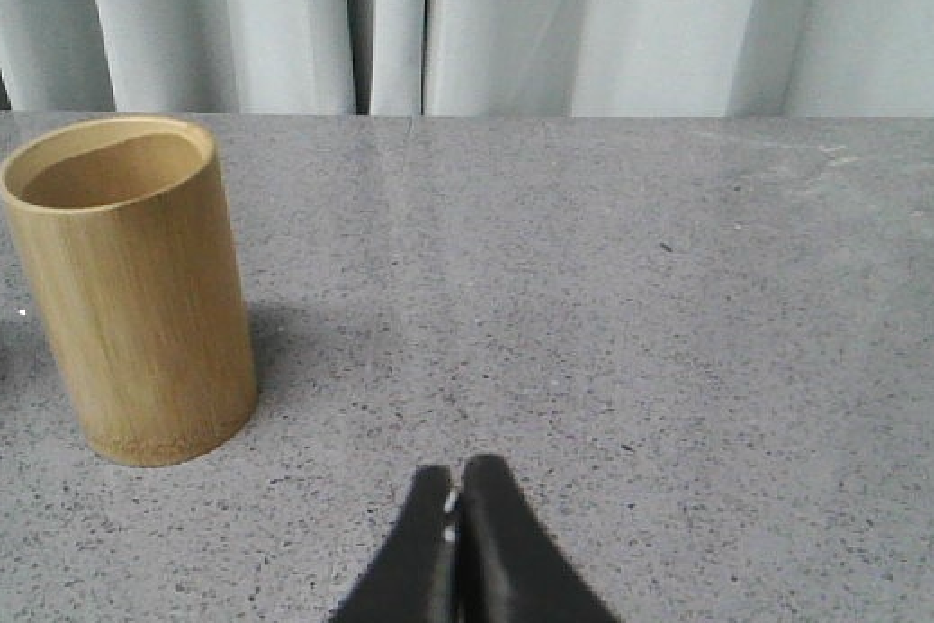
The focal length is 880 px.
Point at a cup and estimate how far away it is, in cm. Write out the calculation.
Position in the image: (130, 180)
Opposite edges: (91, 122), (198, 454)
Size in the image = sqrt((198 - 91)**2 + (454 - 122)**2) = 349 px
Physical size ~ 14.7 cm
Depth = focal length * physical size / size in the image = 880 * 14.7 / 349 = 37.1 cm
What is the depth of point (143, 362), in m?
0.349
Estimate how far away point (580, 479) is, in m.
0.377
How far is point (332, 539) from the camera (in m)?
0.351
